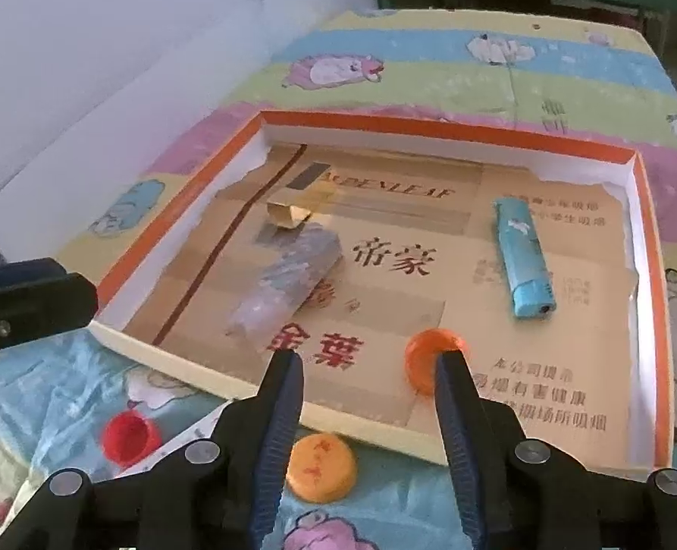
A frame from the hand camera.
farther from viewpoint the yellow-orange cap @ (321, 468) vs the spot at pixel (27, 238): spot at pixel (27, 238)
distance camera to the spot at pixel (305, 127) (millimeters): 367
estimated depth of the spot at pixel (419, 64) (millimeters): 478
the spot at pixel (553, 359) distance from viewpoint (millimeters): 211
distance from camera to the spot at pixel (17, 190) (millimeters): 287
